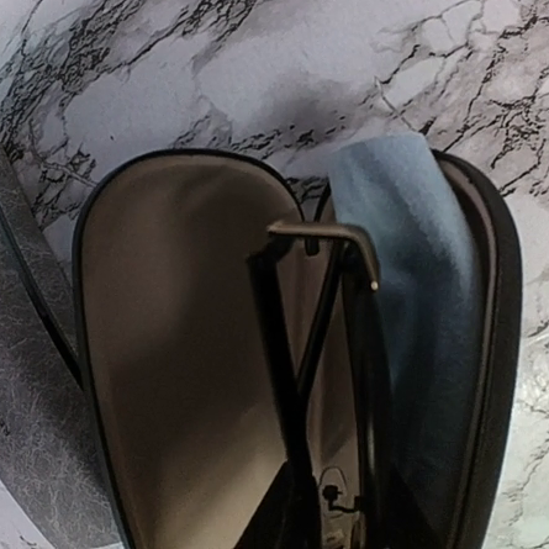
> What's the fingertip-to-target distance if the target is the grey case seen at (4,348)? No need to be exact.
10 centimetres
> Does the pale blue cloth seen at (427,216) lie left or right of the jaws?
right
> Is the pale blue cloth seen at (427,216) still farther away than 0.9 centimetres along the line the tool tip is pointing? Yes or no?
yes
